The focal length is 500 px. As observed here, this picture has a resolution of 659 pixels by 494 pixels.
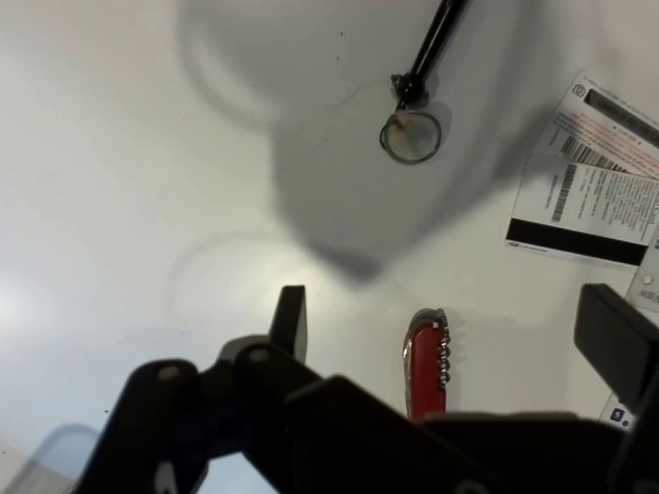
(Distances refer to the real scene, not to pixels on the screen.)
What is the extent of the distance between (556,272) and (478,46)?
0.13m

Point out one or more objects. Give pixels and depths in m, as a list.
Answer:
- knife (426, 367): 0.281 m

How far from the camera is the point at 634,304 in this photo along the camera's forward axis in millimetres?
285

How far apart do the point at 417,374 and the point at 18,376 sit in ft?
0.75

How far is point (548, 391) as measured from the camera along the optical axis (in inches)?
11.71

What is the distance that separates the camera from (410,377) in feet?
0.93

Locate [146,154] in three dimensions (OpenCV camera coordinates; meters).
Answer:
(-0.097, -0.050, 0.272)

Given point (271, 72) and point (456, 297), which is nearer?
point (271, 72)

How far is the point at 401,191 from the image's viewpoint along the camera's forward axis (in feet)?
0.90

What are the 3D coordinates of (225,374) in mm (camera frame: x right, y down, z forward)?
(-24, 29, 116)

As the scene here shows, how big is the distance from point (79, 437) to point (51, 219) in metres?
0.13

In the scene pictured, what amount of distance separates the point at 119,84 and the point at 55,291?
0.12 meters

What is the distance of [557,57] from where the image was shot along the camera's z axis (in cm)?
25.8

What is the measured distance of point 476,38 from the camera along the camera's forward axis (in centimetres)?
25.7

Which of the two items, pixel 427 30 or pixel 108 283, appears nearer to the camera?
pixel 427 30

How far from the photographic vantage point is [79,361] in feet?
0.97

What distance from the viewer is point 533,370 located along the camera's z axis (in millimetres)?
295

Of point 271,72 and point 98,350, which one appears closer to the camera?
point 271,72
